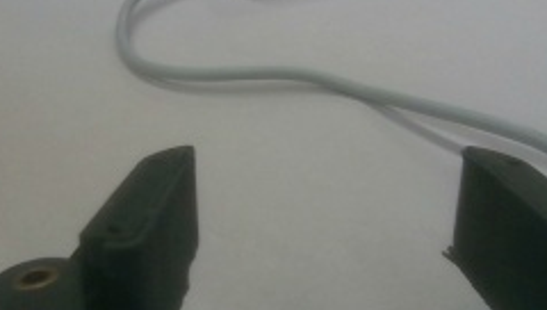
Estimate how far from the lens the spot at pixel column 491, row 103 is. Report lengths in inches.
9.9
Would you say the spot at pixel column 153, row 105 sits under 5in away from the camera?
No.
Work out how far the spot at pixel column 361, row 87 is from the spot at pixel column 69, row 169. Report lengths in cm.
14.8
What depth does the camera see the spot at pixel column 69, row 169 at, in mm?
225
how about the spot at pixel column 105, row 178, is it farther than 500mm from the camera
No.
